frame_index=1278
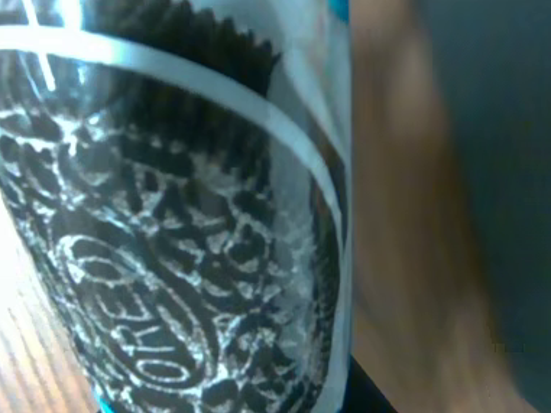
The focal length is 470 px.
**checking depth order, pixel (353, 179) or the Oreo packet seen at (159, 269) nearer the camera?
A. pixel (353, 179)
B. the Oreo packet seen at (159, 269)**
B

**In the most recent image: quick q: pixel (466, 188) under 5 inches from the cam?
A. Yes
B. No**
B

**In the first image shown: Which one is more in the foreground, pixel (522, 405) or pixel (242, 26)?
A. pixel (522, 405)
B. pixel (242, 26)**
B

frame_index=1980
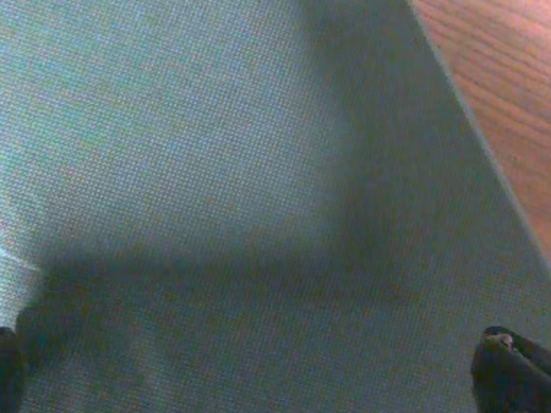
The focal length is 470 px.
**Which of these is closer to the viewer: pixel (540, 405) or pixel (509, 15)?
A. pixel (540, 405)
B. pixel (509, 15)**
A

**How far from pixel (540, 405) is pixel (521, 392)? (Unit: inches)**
0.2 inches

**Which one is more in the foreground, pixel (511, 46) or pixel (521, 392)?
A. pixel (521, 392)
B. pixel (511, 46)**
A

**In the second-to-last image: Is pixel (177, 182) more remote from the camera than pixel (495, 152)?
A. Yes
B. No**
B

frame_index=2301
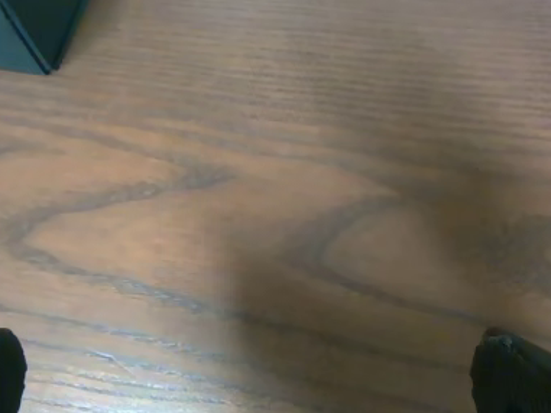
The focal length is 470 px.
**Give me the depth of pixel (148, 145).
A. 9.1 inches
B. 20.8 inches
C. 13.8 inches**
A

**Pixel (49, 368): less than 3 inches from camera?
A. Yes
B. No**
B

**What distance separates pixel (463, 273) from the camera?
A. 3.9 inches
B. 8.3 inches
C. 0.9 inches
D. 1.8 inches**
B

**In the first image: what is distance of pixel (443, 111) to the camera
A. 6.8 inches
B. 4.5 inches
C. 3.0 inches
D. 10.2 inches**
A

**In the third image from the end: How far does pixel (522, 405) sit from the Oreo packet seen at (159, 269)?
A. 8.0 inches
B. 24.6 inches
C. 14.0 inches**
A

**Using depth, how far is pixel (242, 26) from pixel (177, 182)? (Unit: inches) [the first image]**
0.6 inches

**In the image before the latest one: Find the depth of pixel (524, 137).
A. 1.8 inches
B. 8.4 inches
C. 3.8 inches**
B

